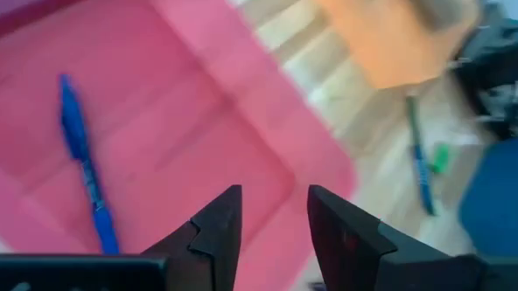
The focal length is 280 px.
- Is the blue pen at pixel (83, 165) beyond where the jaws end up after a 4 centimetres advance along their pointing direction? Return a boolean.
- True
- Where does the blue pen at pixel (83, 165) sit laterally compared with the fingertips?
- Left: 13.0 centimetres.
